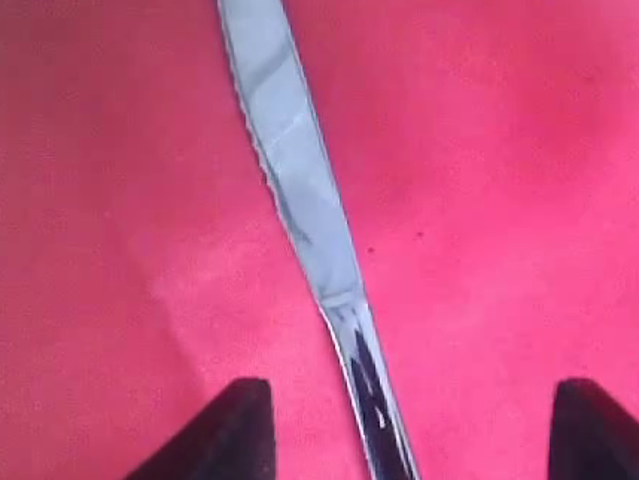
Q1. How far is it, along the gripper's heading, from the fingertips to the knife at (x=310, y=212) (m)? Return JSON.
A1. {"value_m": 0.057}

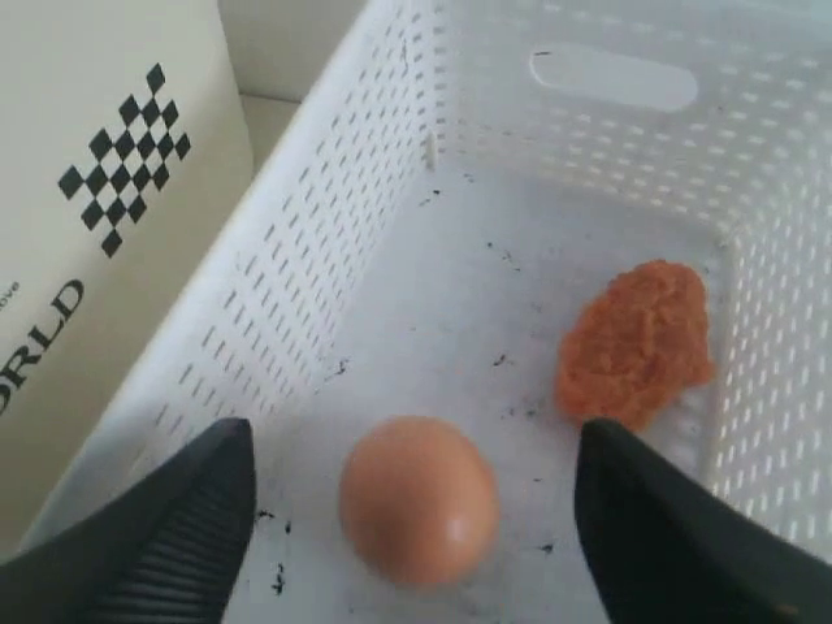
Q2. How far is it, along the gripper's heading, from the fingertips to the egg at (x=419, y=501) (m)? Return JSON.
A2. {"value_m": 0.023}

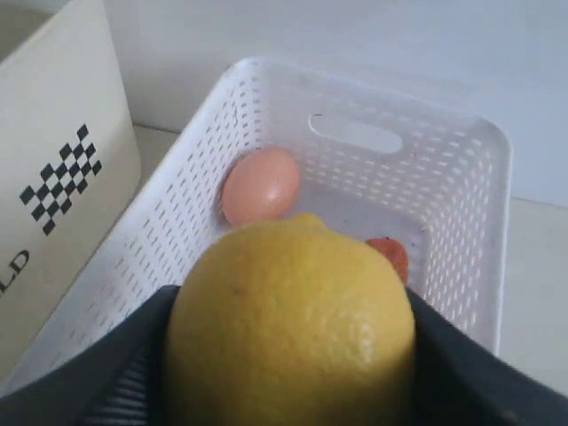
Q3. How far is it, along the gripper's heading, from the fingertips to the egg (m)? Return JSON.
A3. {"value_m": 0.138}

